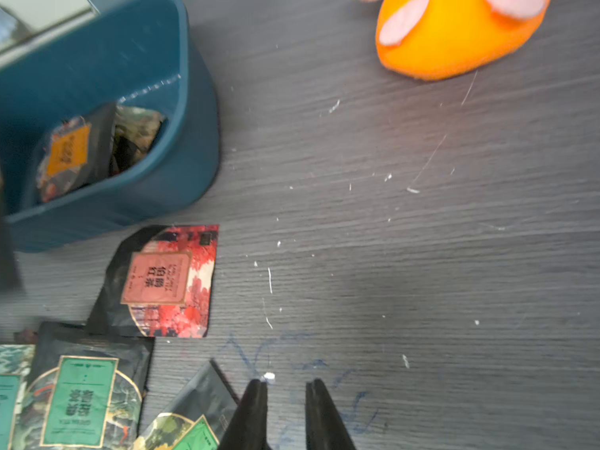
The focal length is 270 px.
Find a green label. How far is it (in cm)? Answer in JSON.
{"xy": [76, 418], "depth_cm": 17.0}
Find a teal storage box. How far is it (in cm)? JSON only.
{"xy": [128, 58], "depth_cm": 24.3}
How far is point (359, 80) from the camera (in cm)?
20.9
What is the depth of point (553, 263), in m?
0.141
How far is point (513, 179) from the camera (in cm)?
15.9
